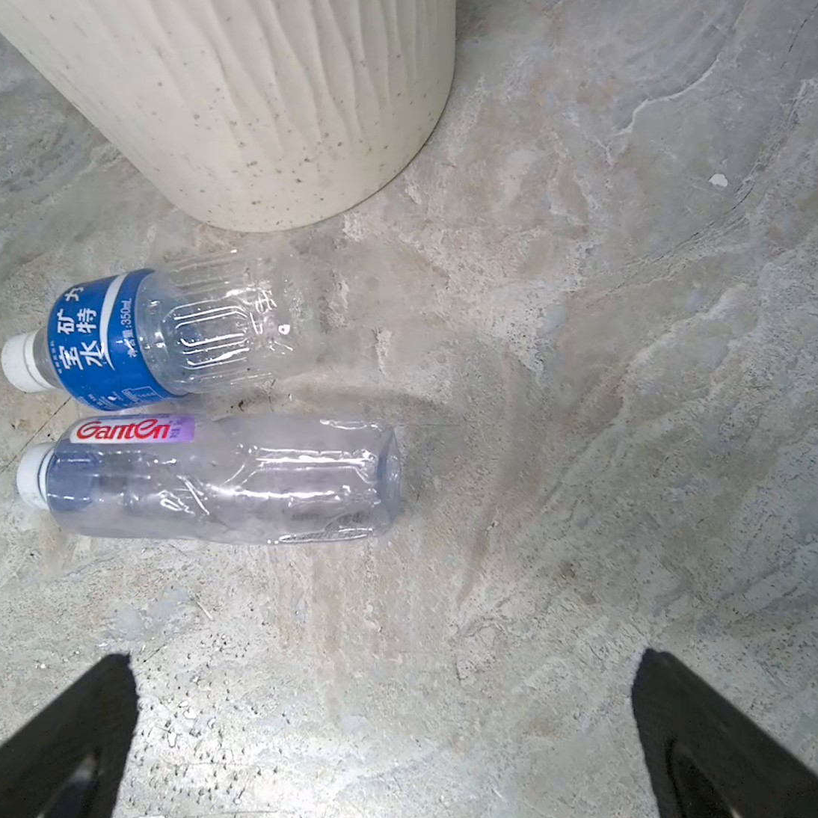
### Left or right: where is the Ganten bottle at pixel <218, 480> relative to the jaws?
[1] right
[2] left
[2] left

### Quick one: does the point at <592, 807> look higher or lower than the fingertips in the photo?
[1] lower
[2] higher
[1] lower

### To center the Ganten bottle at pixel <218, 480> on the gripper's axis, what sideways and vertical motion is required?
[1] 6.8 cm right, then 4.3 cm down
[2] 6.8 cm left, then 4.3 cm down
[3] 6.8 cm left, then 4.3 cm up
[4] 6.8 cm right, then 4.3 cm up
[2] 6.8 cm left, then 4.3 cm down

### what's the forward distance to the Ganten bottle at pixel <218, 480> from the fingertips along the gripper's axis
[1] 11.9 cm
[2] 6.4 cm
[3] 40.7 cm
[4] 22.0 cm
[1] 11.9 cm

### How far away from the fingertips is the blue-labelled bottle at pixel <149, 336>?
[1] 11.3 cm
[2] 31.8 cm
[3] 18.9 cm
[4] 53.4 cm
[3] 18.9 cm

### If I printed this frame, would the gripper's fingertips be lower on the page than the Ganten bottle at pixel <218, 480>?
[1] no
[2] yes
[2] yes

